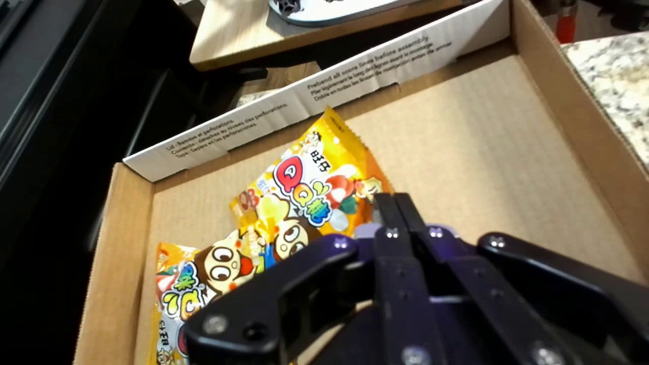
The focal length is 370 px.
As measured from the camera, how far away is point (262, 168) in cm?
30.5

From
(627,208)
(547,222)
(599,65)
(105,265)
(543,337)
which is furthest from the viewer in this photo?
(105,265)

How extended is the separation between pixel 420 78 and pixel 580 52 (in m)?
0.101

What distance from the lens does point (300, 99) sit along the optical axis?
28.5 centimetres

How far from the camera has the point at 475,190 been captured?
223 mm

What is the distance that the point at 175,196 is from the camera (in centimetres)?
33.0

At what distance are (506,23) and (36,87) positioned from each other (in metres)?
1.065

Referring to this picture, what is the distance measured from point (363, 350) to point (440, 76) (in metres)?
0.233

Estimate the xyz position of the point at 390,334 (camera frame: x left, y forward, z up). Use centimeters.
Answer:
(-1.3, 7.4, -3.0)

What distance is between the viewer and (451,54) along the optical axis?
10.36 inches

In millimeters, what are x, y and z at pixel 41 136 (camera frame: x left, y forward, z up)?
(671, 875, 110)

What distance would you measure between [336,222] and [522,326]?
0.158m

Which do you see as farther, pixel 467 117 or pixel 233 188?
pixel 233 188

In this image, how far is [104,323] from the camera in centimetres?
25.7

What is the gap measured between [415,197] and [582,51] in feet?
0.471

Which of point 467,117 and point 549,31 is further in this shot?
point 467,117

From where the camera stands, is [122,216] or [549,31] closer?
[549,31]

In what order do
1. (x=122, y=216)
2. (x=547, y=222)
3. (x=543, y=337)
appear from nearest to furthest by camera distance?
(x=543, y=337) → (x=547, y=222) → (x=122, y=216)

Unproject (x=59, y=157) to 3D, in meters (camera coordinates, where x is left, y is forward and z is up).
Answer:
(0.652, 0.906, 0.062)

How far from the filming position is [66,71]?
0.952 m

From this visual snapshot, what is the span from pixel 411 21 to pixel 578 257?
335 mm

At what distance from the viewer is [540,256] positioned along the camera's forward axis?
0.113 metres

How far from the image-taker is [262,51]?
48.9cm
